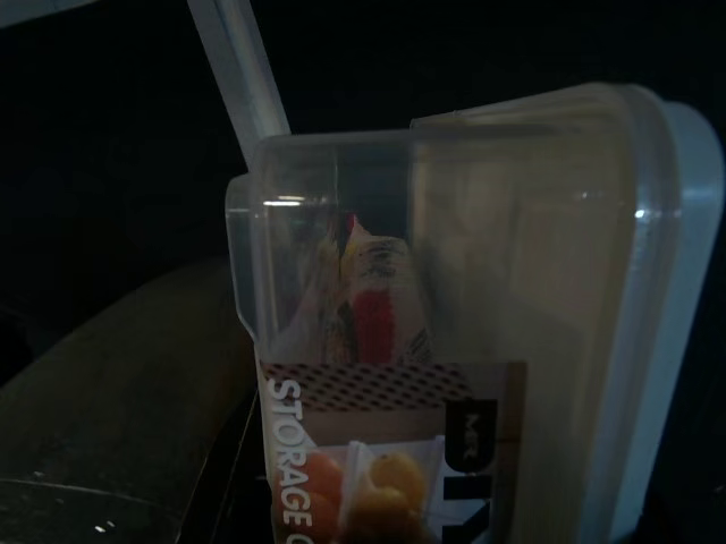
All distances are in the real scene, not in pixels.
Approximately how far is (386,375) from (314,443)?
14 mm

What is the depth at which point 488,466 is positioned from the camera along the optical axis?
62mm

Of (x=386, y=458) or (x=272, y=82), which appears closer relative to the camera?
(x=386, y=458)

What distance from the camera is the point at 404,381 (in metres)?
0.064

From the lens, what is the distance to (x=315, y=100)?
1.942 feet

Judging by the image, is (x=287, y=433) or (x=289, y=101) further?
(x=289, y=101)

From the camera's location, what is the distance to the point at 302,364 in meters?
0.068

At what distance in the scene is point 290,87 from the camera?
0.590 meters

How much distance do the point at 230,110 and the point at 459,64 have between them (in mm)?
303

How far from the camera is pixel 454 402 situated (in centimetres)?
6.3

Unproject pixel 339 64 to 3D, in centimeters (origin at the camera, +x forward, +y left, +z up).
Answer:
(58.5, 2.9, 26.0)

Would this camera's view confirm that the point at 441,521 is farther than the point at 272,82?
No

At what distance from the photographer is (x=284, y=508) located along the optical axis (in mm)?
65

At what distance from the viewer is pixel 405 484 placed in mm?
63

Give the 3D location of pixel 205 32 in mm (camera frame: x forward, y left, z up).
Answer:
(580, 201, 299)
